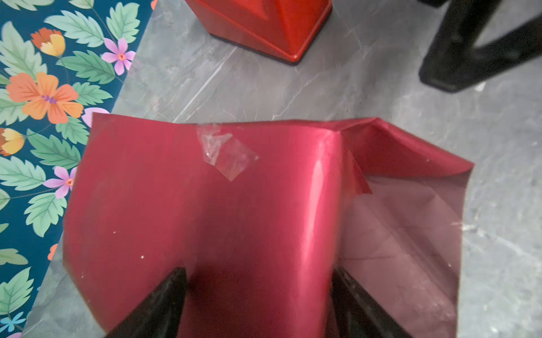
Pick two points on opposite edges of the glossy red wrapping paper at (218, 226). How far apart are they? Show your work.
Physical span ≈ 29.1 cm
Opposite edges: (64, 224), (460, 230)
Span in the image = sqrt((460 - 64)^2 + (230 - 224)^2) = 396 px
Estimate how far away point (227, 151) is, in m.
0.096
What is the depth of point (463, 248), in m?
0.108
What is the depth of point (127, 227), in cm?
12.7
